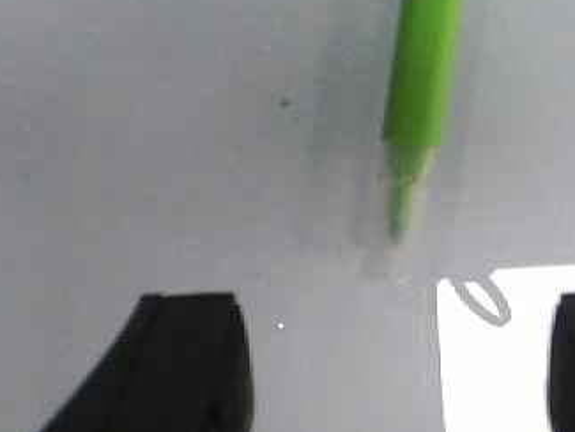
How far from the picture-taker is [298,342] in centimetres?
24.7

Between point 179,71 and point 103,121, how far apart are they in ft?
0.081

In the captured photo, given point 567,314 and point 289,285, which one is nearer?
point 567,314

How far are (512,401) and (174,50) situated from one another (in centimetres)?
13.4

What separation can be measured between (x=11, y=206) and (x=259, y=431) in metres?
0.091

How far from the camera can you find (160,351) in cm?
10.4

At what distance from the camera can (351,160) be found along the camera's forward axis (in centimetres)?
24.0

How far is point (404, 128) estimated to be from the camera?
23.6cm

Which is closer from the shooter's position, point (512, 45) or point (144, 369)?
point (144, 369)

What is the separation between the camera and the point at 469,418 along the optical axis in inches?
9.64

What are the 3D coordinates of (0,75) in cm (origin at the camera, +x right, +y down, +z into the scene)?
(-7.7, -3.9, 24.5)

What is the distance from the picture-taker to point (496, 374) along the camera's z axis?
243 mm

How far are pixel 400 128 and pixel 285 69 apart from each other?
1.40 inches

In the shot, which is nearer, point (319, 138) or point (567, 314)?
point (567, 314)

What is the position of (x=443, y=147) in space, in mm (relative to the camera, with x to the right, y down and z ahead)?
(43, -19, 238)

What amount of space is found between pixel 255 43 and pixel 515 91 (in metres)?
0.073

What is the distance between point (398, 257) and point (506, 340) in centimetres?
3.8

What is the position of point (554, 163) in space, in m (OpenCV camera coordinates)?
(0.074, -0.014, 0.236)

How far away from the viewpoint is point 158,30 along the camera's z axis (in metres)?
0.240

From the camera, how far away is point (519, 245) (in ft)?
0.783

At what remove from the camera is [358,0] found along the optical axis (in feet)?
0.772
